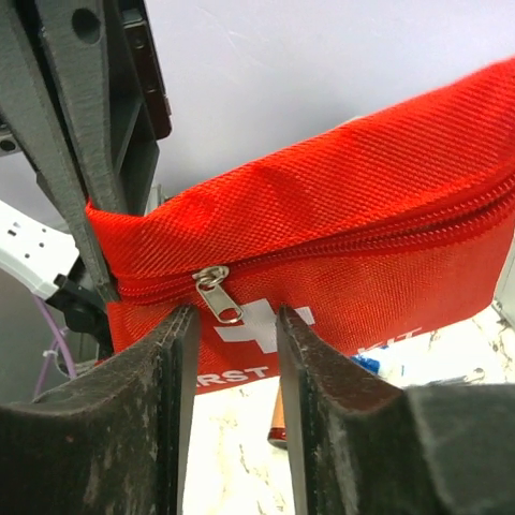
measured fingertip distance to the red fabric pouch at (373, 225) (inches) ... 2
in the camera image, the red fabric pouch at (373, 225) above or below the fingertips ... above
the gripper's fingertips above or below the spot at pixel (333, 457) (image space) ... above
